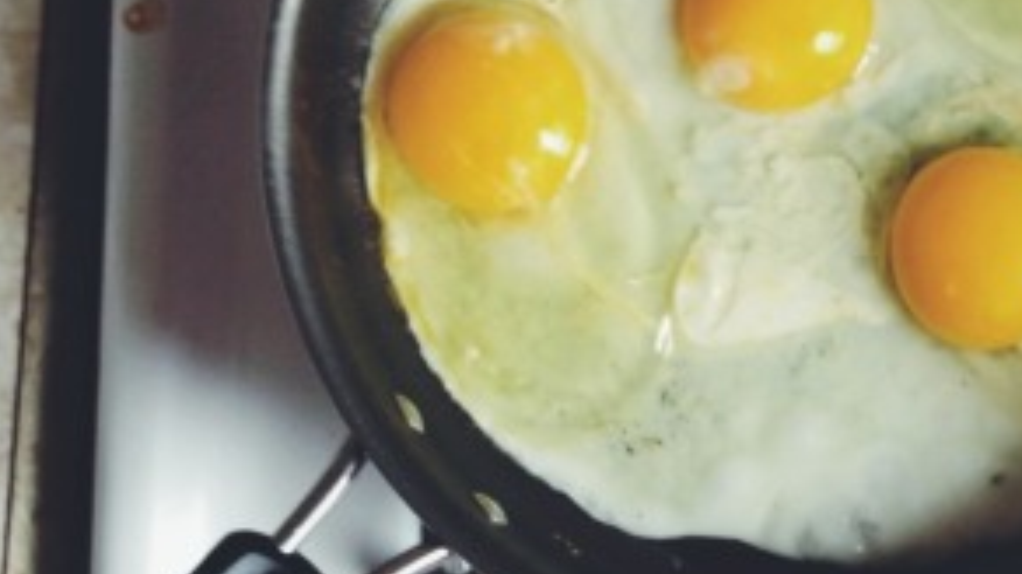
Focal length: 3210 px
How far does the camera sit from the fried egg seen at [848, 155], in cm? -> approximately 68.9 centimetres
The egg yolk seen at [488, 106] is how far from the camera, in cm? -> approximately 66.3 centimetres
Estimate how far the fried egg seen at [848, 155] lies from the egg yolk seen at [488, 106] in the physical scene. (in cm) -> approximately 7.9 centimetres
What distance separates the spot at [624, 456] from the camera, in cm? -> approximately 67.5 centimetres
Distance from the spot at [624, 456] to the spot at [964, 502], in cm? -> approximately 7.2 centimetres
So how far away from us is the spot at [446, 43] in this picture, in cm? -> approximately 66.9 centimetres
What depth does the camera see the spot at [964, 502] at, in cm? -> approximately 67.9 centimetres
